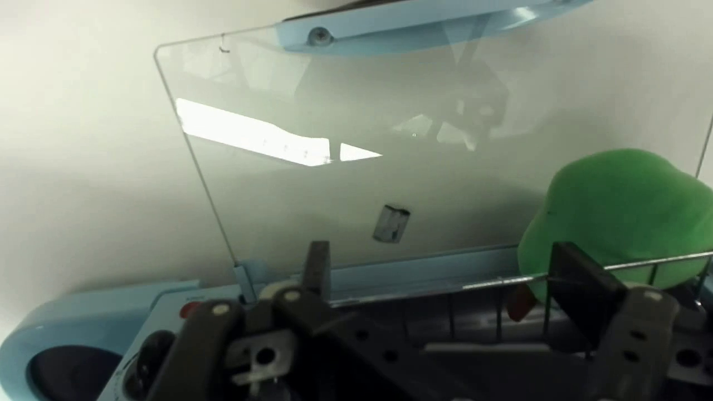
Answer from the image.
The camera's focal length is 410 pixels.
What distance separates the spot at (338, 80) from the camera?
21.9 centimetres.
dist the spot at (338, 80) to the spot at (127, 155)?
13.4 centimetres.
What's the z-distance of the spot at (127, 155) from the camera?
24.3 centimetres.
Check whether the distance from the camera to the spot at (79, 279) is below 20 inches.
Yes.
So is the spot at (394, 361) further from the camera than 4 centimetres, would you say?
Yes.
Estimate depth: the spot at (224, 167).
24.5 centimetres.
